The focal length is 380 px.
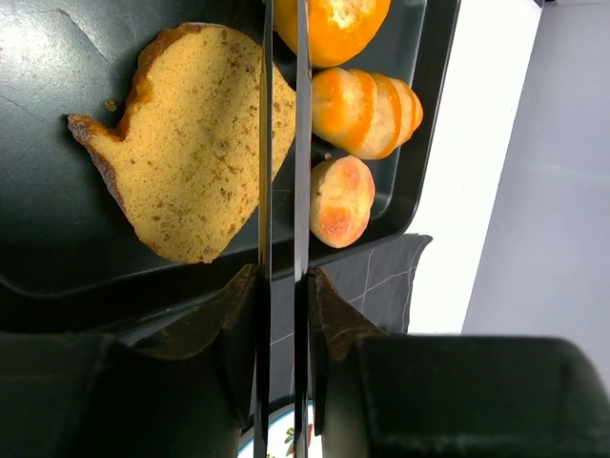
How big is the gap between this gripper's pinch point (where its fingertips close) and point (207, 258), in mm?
62

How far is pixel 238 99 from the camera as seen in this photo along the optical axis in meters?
0.182

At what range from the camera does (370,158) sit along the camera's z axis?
10.67 inches

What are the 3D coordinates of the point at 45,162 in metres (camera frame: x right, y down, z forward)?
(-0.102, -0.028, 0.150)

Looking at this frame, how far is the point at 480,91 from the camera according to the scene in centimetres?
46.3

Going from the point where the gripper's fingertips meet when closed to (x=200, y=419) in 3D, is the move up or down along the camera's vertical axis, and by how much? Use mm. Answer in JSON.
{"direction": "down", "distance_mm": 17}

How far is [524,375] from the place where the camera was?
1.24 inches

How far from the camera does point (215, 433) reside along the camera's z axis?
0.254 ft

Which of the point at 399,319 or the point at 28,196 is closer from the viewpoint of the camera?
the point at 28,196

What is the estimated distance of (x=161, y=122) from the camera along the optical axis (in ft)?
0.515

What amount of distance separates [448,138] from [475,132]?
0.270 ft

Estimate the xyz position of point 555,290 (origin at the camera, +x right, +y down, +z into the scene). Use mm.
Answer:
(459, 103, 661)

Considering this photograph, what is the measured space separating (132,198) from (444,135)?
0.368 m

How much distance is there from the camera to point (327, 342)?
0.075 m

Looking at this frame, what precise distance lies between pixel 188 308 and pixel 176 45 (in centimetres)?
12.5

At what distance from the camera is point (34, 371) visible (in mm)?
32

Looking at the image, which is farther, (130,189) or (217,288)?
(217,288)

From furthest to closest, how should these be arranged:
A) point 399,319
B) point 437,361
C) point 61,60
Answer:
point 399,319
point 61,60
point 437,361

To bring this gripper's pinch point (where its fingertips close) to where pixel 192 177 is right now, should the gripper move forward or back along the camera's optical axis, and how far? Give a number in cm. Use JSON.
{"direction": "forward", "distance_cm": 2.6}

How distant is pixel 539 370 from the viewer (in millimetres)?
32

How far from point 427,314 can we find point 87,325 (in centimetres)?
47.8

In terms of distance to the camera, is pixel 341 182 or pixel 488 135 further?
pixel 488 135

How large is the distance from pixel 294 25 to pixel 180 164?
93 millimetres

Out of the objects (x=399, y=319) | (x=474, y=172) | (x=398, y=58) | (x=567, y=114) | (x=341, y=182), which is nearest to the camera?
(x=341, y=182)

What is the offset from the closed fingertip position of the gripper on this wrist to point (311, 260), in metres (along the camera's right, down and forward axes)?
(0.015, 0.003, 0.116)

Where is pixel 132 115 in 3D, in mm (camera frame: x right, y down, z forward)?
(-66, -46, 148)

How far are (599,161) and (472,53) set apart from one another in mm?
344
